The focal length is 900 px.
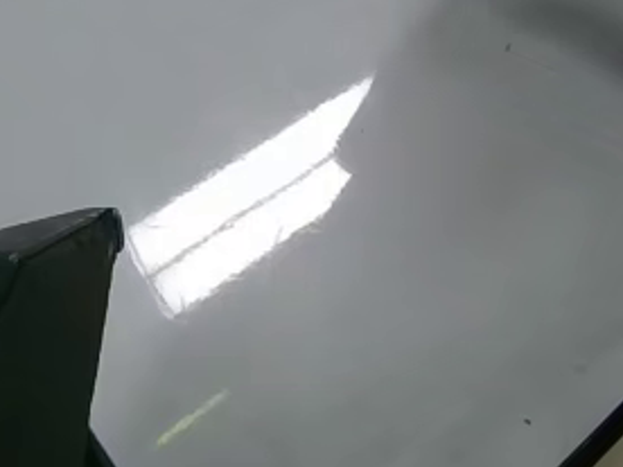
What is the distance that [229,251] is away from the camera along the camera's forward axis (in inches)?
6.86

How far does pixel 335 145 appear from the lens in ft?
0.618

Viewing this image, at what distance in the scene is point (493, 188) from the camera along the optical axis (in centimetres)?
19.6

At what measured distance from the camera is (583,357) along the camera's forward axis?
0.187 metres

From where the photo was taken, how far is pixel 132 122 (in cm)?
17.7

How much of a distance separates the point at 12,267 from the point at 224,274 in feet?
0.314

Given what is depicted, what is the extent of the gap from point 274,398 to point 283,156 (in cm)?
4.9

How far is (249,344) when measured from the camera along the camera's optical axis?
169mm

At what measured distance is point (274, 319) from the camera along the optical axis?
0.172 metres

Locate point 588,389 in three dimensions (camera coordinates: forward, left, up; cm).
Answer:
(18.5, -5.7, -3.2)

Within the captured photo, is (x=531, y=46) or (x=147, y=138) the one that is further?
(x=531, y=46)

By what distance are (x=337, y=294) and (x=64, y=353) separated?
0.308 ft

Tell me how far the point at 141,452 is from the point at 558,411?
83mm

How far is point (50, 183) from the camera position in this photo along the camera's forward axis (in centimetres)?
16.9

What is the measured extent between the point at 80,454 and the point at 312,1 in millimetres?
131

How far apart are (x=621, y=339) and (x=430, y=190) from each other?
2.05 inches

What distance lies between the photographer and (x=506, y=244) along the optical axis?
192 millimetres

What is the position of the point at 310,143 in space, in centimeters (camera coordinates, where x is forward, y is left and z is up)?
(18.7, 0.0, 1.9)

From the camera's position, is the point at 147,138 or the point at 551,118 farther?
the point at 551,118

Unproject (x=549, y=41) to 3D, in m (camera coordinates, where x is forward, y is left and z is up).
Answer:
(0.214, -0.058, 0.047)
